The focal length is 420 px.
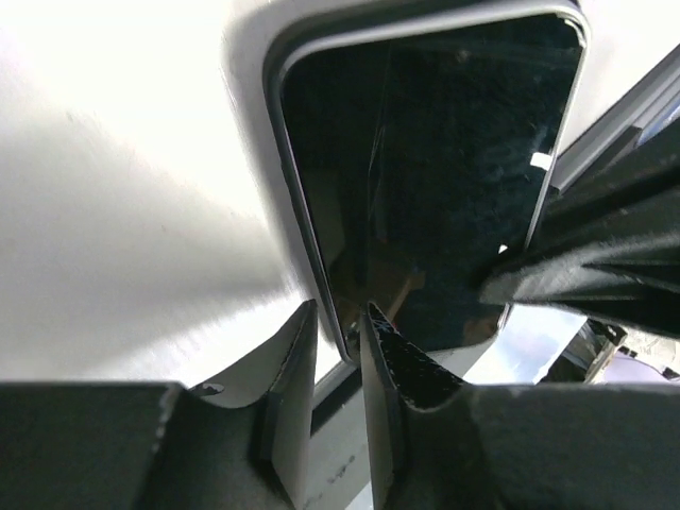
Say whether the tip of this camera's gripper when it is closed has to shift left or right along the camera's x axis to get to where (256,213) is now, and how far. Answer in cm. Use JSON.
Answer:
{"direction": "left", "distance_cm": 2.3}

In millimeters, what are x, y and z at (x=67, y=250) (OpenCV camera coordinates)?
(-58, -2, 88)

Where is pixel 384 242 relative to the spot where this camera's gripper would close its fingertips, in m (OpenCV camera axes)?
(0.015, -0.023, -0.015)

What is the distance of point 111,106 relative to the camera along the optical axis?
8.0 cm

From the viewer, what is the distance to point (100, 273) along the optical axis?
95 millimetres

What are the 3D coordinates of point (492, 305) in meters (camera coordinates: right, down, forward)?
(0.058, 0.017, 0.161)

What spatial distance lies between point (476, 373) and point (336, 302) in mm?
288

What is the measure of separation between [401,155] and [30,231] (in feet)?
0.282

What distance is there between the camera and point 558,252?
5.35 inches

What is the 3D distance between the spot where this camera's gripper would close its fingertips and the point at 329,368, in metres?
0.059

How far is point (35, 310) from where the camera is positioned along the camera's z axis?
0.293ft

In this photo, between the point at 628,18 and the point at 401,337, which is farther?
the point at 628,18

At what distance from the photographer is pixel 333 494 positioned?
274 mm

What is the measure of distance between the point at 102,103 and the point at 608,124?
1.178 feet

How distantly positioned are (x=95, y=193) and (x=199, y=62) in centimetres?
3.5

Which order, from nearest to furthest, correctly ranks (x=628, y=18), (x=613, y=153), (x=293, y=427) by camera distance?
(x=293, y=427)
(x=628, y=18)
(x=613, y=153)

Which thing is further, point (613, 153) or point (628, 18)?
point (613, 153)

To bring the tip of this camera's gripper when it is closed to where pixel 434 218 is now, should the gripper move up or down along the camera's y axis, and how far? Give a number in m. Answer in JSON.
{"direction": "up", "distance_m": 0.031}

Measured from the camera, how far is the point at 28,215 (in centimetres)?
8.0

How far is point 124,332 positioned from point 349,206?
6.9 cm

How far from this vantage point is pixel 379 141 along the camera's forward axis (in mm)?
108

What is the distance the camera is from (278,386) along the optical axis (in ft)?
0.248

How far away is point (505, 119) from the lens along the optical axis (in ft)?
0.348

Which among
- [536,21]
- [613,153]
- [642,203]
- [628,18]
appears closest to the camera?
[536,21]

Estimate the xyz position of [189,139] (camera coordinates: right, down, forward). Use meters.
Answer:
(-0.035, -0.028, 0.095)

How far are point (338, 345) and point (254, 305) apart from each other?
55 millimetres

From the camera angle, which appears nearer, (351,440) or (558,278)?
(558,278)
